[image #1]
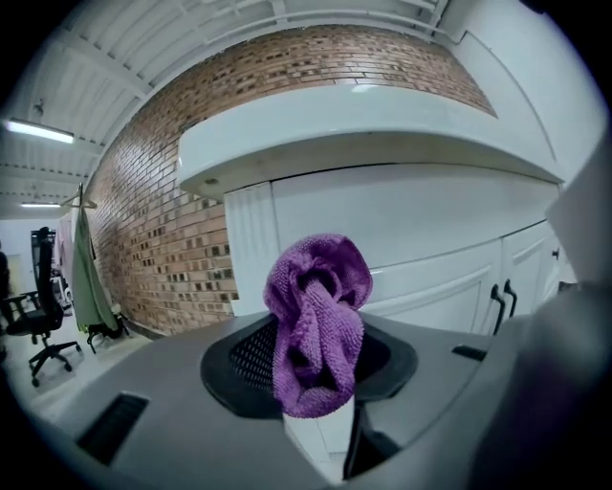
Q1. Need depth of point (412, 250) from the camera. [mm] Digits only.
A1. 115

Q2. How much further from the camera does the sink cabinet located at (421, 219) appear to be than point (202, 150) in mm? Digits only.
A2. 35

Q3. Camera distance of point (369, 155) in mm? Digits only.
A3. 96

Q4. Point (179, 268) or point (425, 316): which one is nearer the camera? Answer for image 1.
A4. point (425, 316)

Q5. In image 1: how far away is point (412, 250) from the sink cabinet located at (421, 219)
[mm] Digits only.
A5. 29

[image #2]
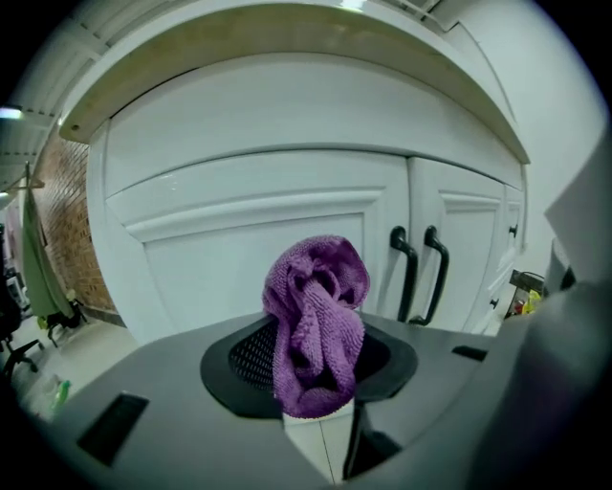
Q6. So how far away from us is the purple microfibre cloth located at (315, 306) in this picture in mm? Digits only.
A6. 72

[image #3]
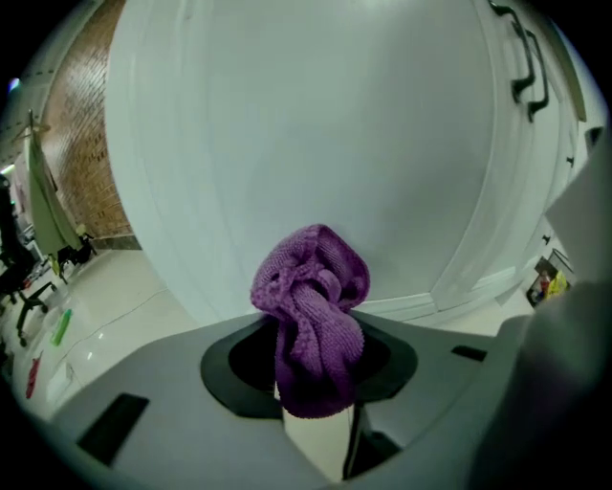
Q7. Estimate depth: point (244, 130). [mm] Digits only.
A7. 167

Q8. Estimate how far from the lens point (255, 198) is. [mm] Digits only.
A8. 213

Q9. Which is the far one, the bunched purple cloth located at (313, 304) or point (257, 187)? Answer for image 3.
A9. point (257, 187)

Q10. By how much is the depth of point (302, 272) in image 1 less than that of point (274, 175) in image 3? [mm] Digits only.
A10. 109

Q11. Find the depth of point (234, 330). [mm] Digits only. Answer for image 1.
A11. 65

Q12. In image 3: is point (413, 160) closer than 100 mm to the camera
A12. No.

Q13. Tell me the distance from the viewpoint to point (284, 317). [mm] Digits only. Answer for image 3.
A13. 87

